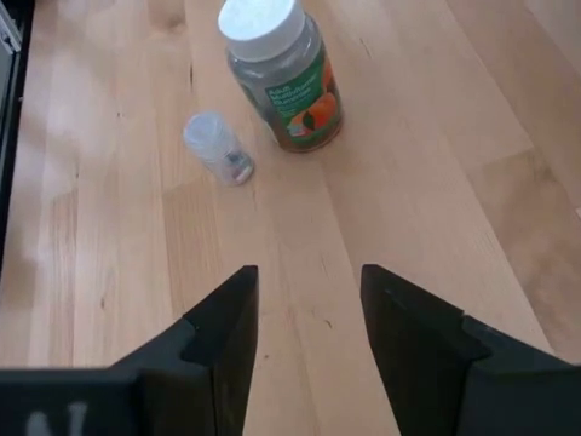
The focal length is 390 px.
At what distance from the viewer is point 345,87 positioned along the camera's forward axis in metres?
0.322

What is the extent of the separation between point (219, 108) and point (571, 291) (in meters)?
0.295

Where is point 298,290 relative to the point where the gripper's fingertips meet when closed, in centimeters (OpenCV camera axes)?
(-0.3, 3.1, 16.3)

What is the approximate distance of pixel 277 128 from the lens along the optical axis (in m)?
0.292

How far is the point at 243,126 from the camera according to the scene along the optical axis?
34.0cm

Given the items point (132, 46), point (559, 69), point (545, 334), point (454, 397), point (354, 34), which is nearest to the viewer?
point (454, 397)

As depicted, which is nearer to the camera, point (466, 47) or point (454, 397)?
point (454, 397)

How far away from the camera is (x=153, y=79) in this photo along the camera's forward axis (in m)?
0.404

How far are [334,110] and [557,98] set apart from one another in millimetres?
146

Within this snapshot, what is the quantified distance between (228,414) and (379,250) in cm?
21.0

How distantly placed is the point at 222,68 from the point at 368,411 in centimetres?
31.7

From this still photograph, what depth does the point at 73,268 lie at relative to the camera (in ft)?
1.103

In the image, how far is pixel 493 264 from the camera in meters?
0.238

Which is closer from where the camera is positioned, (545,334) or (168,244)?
(545,334)

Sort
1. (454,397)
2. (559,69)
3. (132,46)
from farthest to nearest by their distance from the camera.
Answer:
(132,46) > (559,69) > (454,397)

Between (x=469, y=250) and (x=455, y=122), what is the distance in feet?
0.302

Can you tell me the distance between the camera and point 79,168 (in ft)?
1.259

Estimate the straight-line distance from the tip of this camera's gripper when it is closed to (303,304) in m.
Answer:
0.163

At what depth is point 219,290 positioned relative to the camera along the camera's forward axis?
87mm

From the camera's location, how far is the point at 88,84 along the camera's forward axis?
0.438 metres

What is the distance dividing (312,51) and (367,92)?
8.4cm

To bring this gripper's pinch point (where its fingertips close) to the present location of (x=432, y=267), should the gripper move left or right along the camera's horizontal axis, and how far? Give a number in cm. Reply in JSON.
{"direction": "right", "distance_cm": 8.1}

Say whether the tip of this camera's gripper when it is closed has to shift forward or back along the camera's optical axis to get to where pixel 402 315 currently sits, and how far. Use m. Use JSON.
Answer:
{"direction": "back", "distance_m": 0.026}

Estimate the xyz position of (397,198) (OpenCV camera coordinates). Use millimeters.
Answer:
(74, -14, 273)

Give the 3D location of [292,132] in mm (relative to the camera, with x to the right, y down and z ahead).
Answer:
(1, -63, 291)

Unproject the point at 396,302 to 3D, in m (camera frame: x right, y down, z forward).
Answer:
(0.023, 0.018, 0.085)

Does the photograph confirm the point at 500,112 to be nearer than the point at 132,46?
Yes
